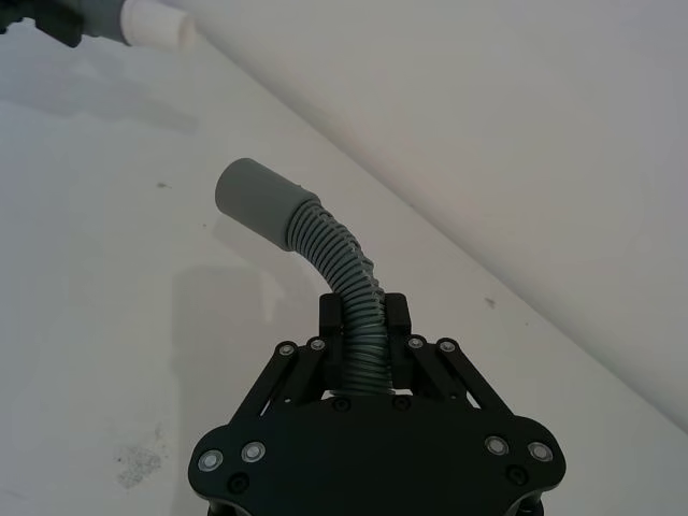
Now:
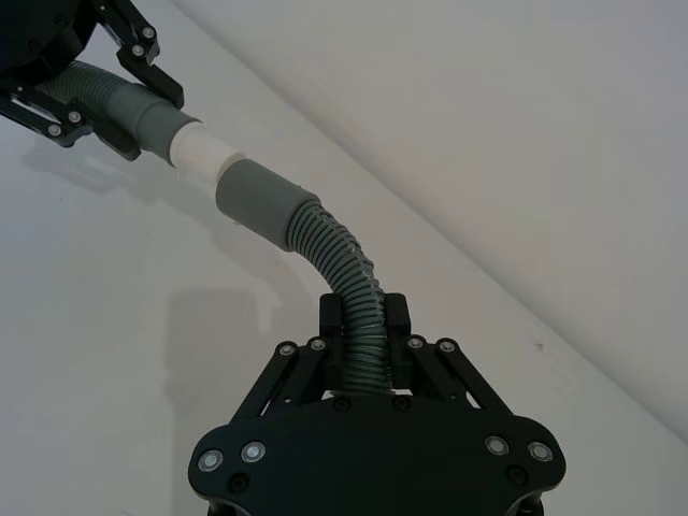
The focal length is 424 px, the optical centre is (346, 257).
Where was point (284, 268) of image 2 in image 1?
[215, 229]
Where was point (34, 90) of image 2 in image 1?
out of view
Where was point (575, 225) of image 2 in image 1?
[525, 175]
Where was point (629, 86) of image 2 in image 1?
[572, 20]
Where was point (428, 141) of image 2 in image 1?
[375, 93]
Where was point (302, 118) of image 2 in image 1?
[243, 73]
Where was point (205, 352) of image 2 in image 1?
[124, 318]
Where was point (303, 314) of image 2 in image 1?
[234, 276]
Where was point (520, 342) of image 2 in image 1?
[471, 298]
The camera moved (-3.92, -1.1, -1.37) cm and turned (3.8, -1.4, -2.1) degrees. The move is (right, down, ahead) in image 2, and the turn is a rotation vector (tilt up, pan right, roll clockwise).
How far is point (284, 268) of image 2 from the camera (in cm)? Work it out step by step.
In image 1: (215, 229)
Lens distortion: small
Corrected for the turn = (215, 229) rotated by (-3.8, 1.4, 2.1) degrees = (227, 253)
Disparity in x = 227 - 284 = -57 px
Pixels from centre = 227 - 346 = -119 px
Depth = (focal length * move right - pixels from centre * move ahead) / disparity = (424 * (-3.92) - (-119) * (-1.37)) / (-57) = (-1662.08 - 163.03) / (-57) = -1825.11 / (-57) = 32.0 cm
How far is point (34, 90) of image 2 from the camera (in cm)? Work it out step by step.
In image 1: out of view, so can't triangulate
Depth by eye: about 17.5 cm
